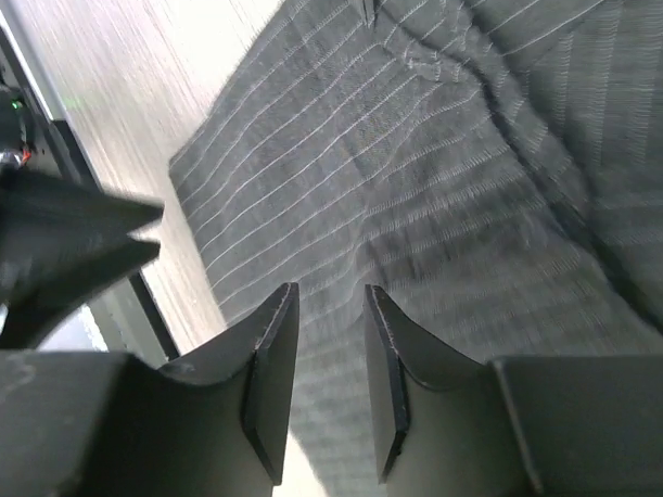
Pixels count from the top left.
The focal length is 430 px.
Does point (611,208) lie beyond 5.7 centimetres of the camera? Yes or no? Yes.
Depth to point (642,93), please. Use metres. Approximately 0.126 metres.
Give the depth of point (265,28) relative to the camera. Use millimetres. Approximately 226 millimetres.
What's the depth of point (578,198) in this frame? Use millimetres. Approximately 142 millimetres.
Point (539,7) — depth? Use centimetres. Approximately 13.7 centimetres.
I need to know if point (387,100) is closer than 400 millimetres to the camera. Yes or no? Yes.
